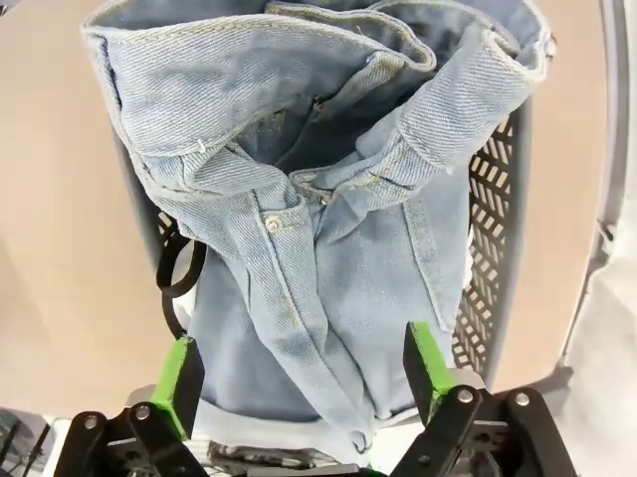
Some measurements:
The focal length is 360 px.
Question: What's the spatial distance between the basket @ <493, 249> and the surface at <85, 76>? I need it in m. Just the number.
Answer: 0.371

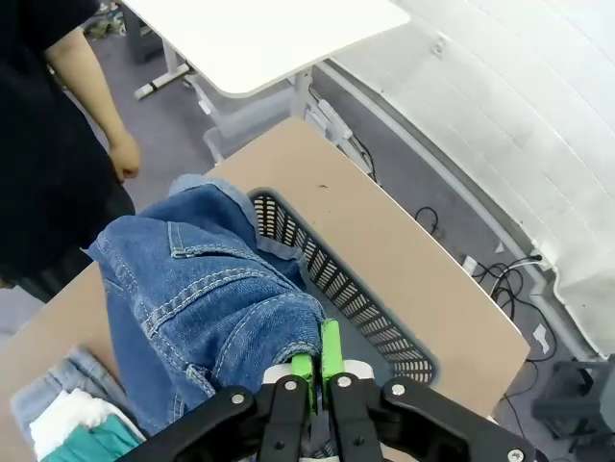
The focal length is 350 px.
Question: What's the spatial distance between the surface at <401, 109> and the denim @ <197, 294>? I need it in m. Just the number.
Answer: 1.784

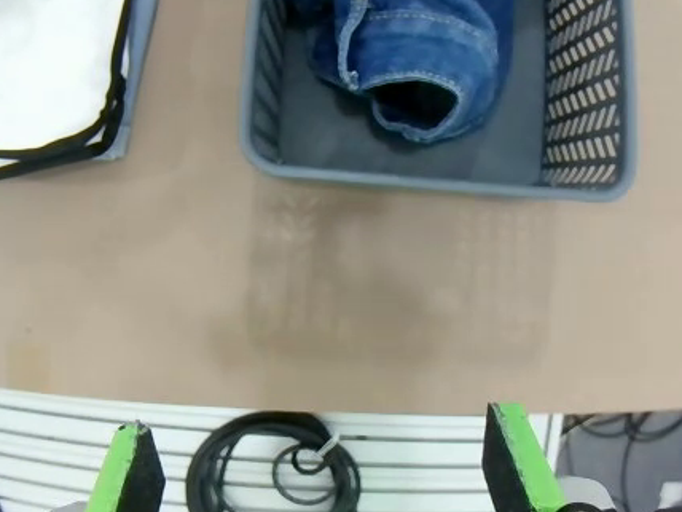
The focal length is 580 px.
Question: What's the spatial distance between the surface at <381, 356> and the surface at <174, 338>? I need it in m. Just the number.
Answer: 0.157

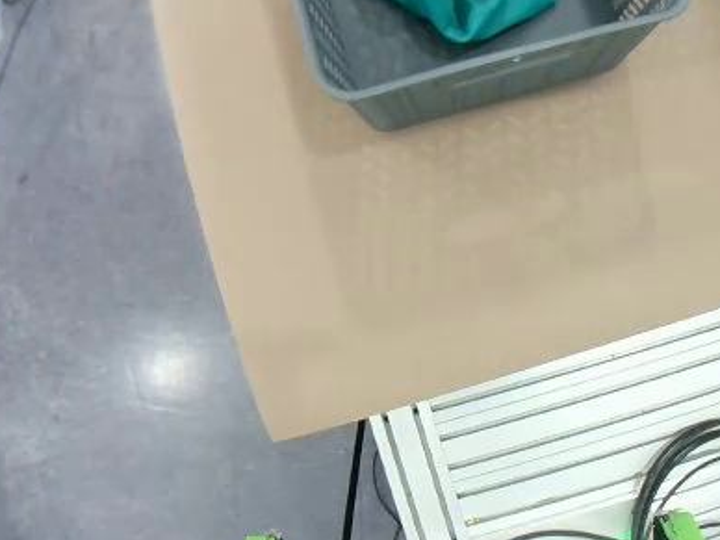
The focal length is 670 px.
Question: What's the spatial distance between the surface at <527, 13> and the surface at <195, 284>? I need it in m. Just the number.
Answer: 1.124

